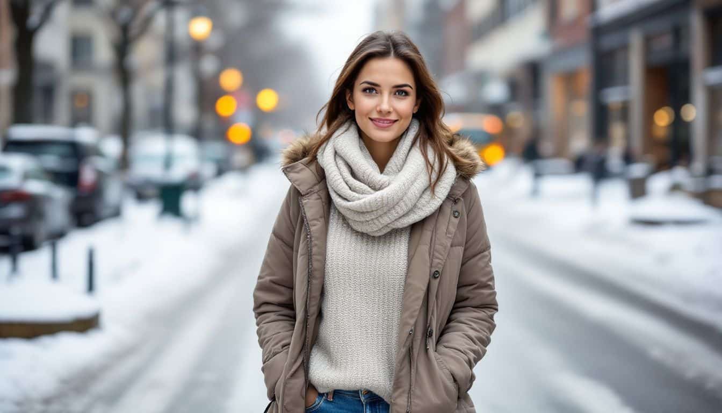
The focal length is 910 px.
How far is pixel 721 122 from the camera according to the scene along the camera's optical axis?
2405cm

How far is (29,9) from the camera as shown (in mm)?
20359

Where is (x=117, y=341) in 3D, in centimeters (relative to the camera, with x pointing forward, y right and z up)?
(851, -228, -126)

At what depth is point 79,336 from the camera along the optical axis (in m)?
8.38

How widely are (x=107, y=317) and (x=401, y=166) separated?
23.9 ft

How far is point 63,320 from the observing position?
27.3ft

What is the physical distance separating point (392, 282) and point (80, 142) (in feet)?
53.0

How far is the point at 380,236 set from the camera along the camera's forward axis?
2.88 metres

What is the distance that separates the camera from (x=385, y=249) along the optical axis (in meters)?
2.85

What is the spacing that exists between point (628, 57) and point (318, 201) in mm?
31137

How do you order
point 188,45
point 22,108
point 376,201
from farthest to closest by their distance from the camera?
point 188,45
point 22,108
point 376,201

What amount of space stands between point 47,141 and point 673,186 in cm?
1466

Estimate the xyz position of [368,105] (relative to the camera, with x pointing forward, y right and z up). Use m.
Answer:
(2.93, 0.03, 0.32)

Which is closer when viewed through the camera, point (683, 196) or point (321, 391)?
point (321, 391)

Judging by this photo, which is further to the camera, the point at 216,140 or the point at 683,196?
the point at 216,140

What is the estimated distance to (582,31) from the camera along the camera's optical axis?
37.3 m

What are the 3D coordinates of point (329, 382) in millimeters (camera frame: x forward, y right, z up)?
(2824, -99, -547)

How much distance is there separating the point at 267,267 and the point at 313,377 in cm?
41

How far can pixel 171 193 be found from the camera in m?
20.4

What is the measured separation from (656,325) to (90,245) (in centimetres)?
621

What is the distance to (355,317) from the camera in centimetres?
285

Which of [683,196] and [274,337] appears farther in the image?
[683,196]

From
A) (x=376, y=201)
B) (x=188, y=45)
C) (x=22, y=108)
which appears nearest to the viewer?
(x=376, y=201)
